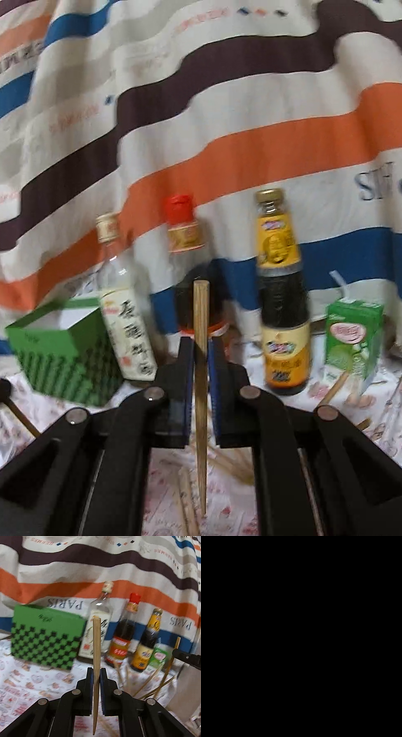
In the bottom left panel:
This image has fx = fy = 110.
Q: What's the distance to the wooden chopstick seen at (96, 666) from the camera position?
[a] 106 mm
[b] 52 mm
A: [a] 106 mm
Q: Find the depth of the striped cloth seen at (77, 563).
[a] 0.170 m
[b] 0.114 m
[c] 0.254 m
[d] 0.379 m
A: [c] 0.254 m
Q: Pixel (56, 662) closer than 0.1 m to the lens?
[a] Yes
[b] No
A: [b] No
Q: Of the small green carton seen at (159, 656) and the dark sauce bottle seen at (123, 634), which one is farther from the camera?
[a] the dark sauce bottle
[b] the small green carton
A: [b] the small green carton
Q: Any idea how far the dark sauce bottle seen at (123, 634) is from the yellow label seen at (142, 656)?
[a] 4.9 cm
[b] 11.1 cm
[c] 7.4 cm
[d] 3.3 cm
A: [b] 11.1 cm
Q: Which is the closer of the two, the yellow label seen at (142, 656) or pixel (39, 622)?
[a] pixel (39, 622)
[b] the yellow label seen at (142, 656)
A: [a] pixel (39, 622)
